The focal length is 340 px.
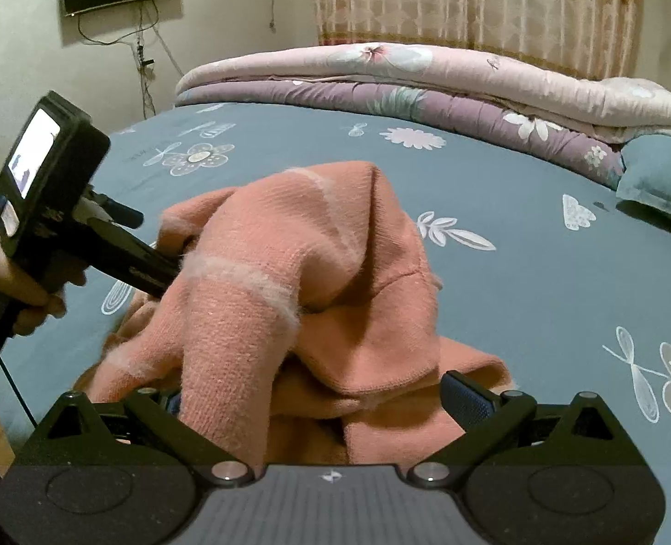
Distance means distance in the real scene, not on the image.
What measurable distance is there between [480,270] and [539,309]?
0.08 metres

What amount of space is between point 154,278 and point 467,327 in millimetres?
263

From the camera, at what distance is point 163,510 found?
0.04m

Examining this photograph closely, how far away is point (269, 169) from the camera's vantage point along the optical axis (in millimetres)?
576

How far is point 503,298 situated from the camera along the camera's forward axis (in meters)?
0.33

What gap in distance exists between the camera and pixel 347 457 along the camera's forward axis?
0.18 metres

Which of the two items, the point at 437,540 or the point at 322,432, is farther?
the point at 322,432

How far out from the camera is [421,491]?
1.87 inches

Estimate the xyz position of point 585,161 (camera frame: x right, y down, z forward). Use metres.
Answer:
(0.564, -0.262, 0.592)

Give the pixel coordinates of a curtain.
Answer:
(481,13)

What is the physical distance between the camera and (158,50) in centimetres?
145.2

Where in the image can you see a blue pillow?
(665, 178)

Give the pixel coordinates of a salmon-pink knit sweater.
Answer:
(297,270)

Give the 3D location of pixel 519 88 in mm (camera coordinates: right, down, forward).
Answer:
(426, -434, 628)

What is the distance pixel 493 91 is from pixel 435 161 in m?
0.31

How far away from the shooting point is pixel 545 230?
425 millimetres

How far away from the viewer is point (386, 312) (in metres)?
0.19

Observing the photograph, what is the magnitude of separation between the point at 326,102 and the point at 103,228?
87.7 centimetres

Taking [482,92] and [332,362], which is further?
[482,92]

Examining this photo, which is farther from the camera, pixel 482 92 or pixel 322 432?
pixel 482 92
